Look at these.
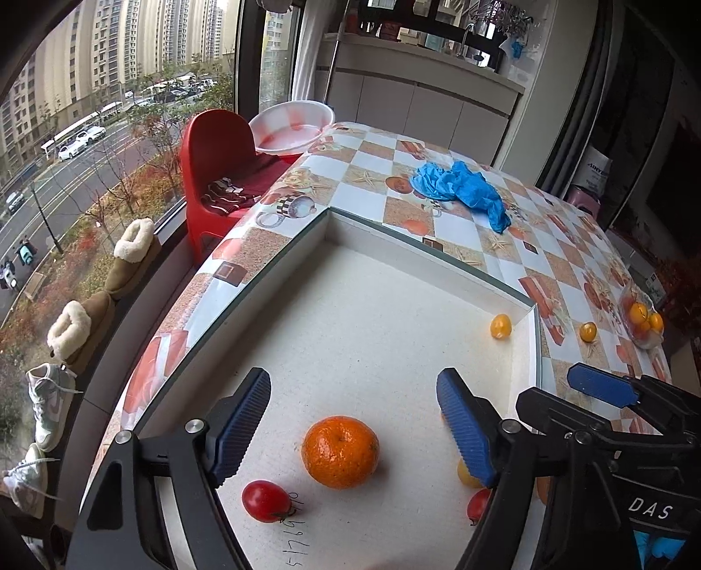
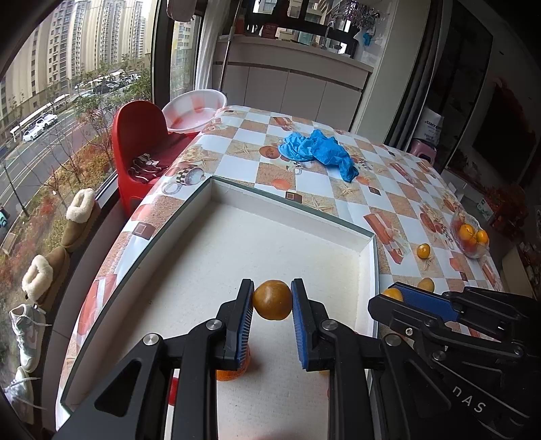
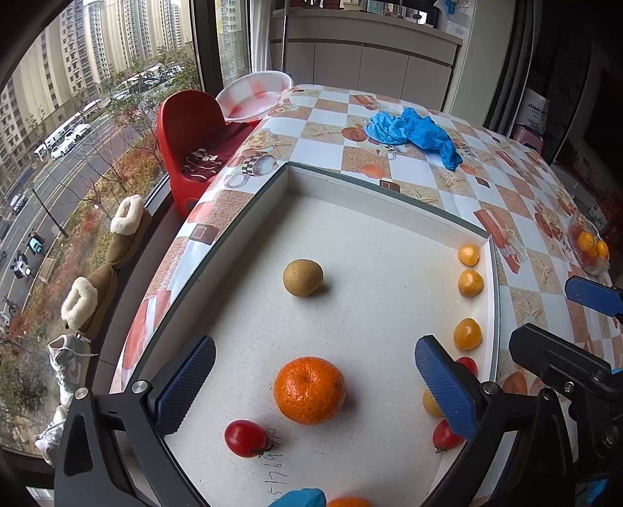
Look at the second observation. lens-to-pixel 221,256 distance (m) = 0.206
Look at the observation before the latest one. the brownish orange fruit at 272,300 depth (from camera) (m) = 0.105
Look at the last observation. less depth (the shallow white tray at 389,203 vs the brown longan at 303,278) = brown longan
